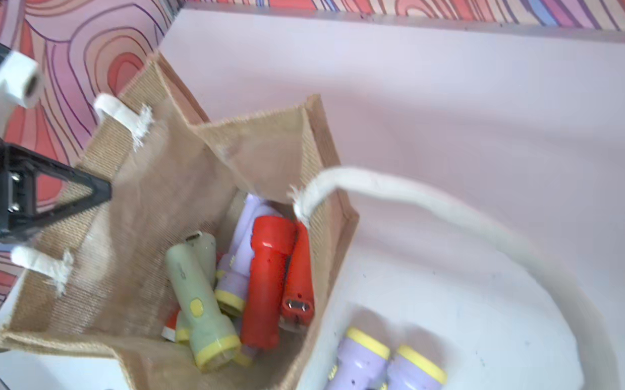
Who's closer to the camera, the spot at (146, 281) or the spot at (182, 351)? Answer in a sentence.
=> The closer one is the spot at (182, 351).
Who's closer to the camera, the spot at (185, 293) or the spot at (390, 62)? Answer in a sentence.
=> The closer one is the spot at (185, 293).
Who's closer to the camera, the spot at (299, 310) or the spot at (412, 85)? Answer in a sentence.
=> The closer one is the spot at (299, 310).
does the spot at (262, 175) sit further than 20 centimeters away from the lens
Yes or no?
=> Yes.
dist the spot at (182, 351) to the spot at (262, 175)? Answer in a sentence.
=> They're about 17.1 centimeters apart.
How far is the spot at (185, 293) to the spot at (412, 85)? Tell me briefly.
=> 40.7 centimeters
